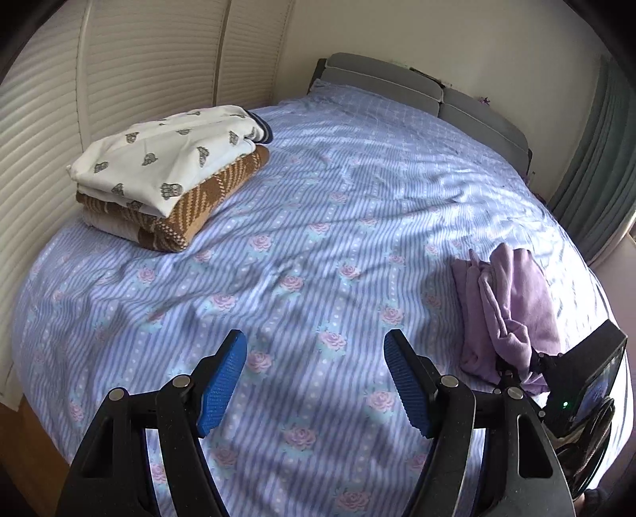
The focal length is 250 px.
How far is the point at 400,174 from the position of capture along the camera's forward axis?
467 millimetres

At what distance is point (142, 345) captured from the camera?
0.541 feet

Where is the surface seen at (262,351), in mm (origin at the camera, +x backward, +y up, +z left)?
(-185, -65, 42)

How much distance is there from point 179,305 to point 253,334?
72 millimetres

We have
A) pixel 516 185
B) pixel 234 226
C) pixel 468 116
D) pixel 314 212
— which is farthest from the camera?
pixel 468 116

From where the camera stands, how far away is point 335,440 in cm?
15.0

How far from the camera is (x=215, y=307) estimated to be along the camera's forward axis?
0.655ft

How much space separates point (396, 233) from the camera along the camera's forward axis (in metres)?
0.317

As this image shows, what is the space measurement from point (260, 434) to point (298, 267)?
0.162 metres

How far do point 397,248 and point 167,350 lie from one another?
281 mm

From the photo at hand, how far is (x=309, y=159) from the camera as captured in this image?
0.422 metres

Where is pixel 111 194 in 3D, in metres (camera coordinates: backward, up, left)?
(-0.168, 0.075, 0.199)

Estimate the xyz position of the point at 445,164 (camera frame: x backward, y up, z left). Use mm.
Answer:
(-621, 325, -400)

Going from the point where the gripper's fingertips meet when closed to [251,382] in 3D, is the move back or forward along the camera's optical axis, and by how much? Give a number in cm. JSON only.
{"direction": "forward", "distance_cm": 4.1}

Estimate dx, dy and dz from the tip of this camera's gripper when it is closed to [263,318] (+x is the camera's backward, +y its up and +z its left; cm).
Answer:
(-7.2, -0.6, 4.4)

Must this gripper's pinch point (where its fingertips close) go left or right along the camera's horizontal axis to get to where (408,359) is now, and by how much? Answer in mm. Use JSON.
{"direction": "right", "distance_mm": 36}

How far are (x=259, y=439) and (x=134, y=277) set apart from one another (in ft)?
0.658

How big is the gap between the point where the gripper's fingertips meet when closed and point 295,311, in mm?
85

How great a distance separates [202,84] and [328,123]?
95.0 cm

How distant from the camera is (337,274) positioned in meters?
0.253

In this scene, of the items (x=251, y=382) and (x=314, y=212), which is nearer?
(x=251, y=382)

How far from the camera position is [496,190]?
640mm

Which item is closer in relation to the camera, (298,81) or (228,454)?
(228,454)

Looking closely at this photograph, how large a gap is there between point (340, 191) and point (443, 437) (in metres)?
0.352

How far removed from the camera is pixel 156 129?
21.7 centimetres

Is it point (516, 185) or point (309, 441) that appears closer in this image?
point (309, 441)

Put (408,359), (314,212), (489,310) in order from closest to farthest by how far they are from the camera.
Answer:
1. (408,359)
2. (489,310)
3. (314,212)
